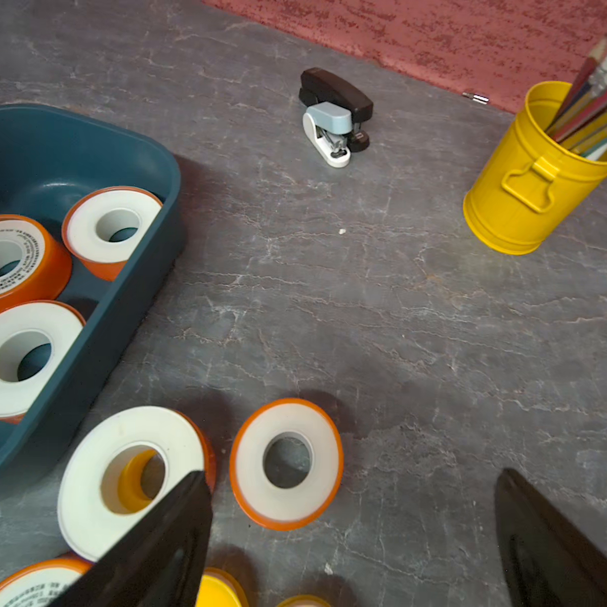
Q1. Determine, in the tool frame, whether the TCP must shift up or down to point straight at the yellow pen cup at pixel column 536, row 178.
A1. In the gripper's own frame, pointing straight at the yellow pen cup at pixel column 536, row 178 requires the gripper to move up.

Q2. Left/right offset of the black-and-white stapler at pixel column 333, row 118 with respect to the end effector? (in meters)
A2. 0.016 meters left to line up with the black-and-white stapler at pixel column 333, row 118.

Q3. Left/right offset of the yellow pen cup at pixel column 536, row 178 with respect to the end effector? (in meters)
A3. 0.152 meters right to line up with the yellow pen cup at pixel column 536, row 178.

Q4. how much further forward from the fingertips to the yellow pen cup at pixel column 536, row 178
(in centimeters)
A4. It's 22.8 centimeters.

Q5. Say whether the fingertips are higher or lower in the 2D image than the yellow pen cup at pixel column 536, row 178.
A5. In the 2D image, the fingertips appear lower than the yellow pen cup at pixel column 536, row 178.

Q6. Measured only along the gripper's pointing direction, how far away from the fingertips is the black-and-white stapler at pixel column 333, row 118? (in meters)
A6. Around 0.306 meters forward.

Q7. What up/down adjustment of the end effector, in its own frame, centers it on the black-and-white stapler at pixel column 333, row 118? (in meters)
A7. The up/down move of the end effector in its own frame that lines it up with the black-and-white stapler at pixel column 333, row 118 is 0.085 meters up.

